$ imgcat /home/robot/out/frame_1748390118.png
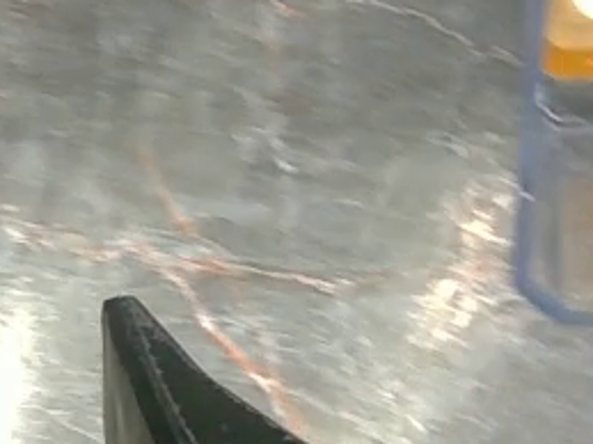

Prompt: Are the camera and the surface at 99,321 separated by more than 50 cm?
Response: No

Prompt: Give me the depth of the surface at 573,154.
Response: 19 cm

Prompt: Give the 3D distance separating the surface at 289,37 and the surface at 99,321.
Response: 8 cm

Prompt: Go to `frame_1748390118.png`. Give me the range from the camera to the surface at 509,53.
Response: 18 cm

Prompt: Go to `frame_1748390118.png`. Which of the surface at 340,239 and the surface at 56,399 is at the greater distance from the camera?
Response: The surface at 56,399

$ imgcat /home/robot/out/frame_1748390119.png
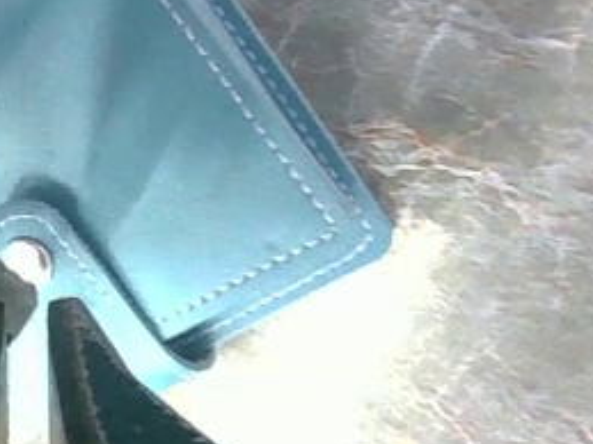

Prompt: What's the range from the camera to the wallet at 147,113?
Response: 16 cm

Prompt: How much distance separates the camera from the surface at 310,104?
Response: 18 cm

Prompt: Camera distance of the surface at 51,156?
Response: 17 cm

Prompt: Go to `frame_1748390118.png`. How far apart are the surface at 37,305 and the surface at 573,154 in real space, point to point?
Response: 11 cm

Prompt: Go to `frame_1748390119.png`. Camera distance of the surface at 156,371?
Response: 18 cm

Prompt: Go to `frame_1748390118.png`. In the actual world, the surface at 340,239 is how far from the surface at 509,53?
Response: 5 cm

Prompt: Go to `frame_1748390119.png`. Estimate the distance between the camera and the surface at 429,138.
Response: 17 cm

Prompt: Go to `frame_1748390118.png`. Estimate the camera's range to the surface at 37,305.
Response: 22 cm

